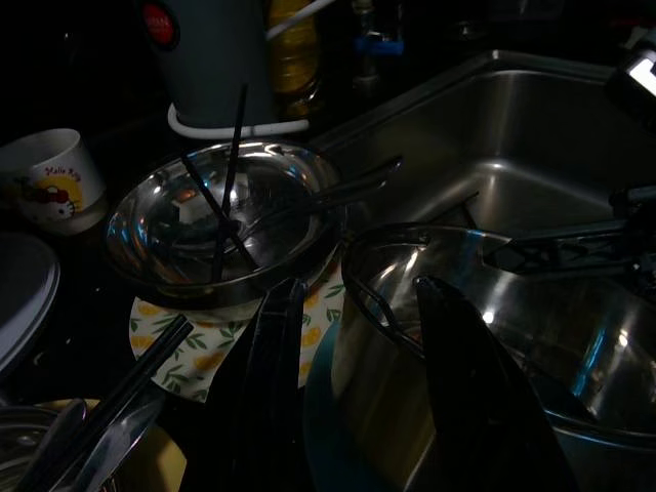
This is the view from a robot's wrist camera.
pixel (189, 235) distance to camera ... 12.1 inches.
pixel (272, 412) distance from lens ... 2.7 inches.
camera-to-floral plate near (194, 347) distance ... 11.0 inches.
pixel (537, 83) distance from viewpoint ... 24.8 inches.
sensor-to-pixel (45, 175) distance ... 14.8 inches.
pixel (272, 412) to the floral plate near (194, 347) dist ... 9.0 inches.
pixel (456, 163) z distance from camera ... 27.3 inches.
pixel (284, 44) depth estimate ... 19.8 inches.
